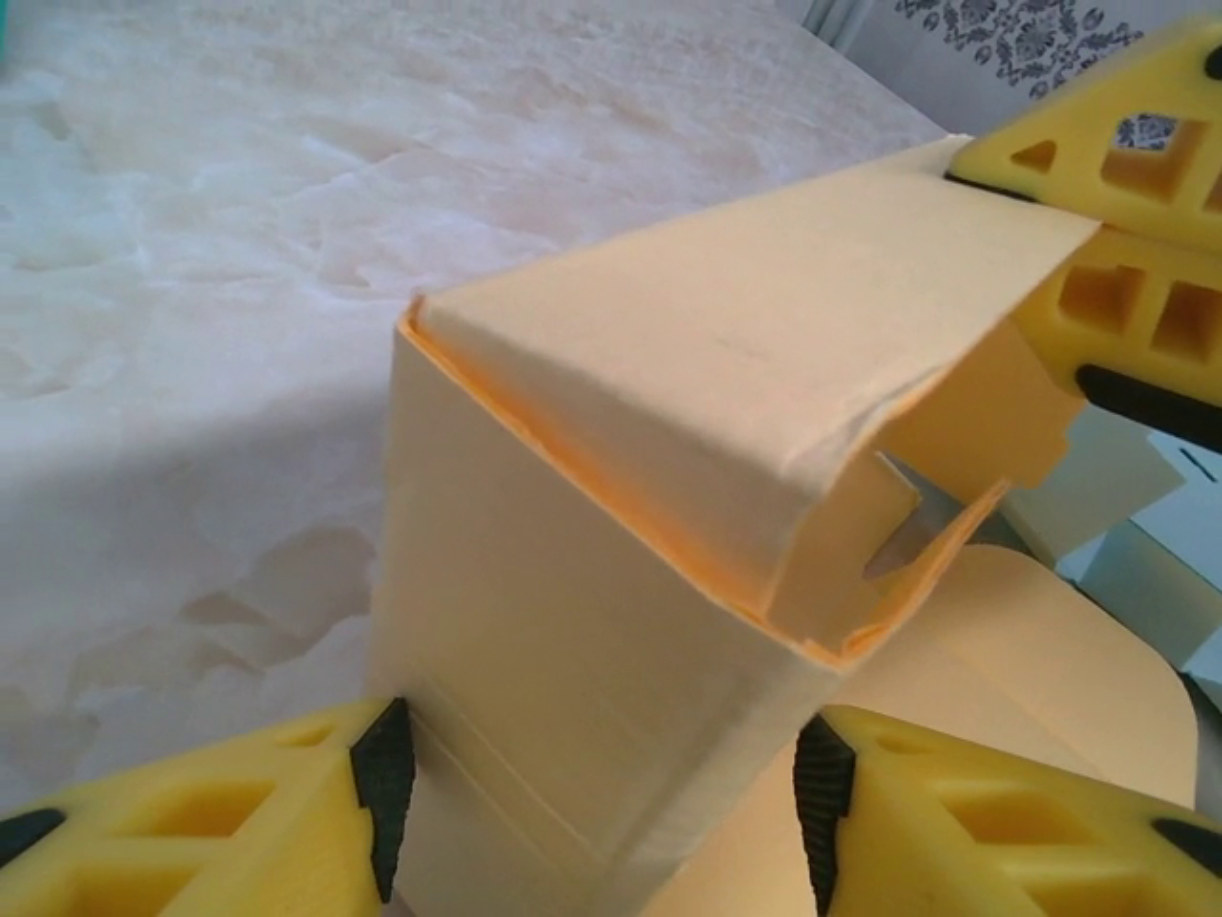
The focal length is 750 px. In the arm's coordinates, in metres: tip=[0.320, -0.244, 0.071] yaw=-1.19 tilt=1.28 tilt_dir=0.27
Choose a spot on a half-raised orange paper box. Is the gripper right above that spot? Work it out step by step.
Half-raised orange paper box: pixel (726, 363)
Going straight down, the gripper lands at: (604, 739)
Offset right in the picture ≈ -0.012 m, after correcting for the viewing angle (in raw pixels, the point is right of the landing spot)
Offset up in the picture ≈ 0.003 m
Picture right, in the arm's axes = (cos(yaw), sin(yaw)) = (cos(-1.19), sin(-1.19)) = (0.372, -0.928)
Picture up, in the arm's axes = (-sin(yaw), cos(yaw)) = (0.928, 0.372)
Move = offset right × picture right + offset up × picture up = -0.012 × (0.372, -0.928) + 0.003 × (0.928, 0.372) = (-0.002, 0.012) m
Target = tip + move = (0.320, -0.244) + (-0.002, 0.012) = (0.318, -0.232) m
Length of the move = √((-0.002)² + 0.012²) = 0.012 m
Lined up (within 0.02 m)? 0.012 < 0.02, so yes
